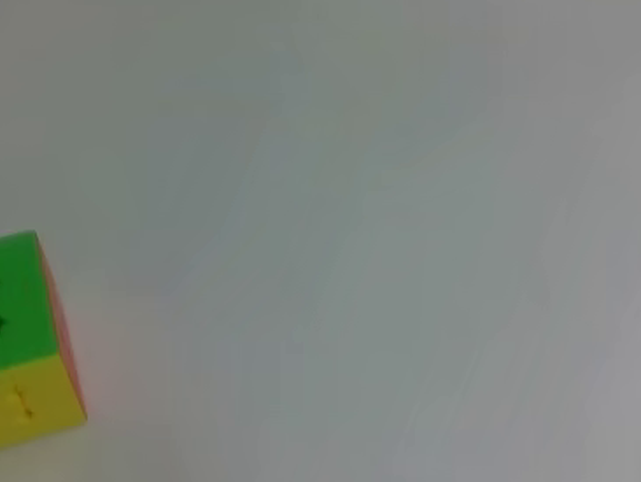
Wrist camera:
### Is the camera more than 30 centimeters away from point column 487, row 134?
yes

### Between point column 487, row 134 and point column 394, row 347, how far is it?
roughly 11.9 centimeters

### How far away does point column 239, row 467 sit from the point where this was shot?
roughly 38.6 centimeters

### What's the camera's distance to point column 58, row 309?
roughly 39.6 centimeters

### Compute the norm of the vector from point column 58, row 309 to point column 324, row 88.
roughly 17.1 centimeters

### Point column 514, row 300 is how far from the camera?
roughly 43.0 centimeters

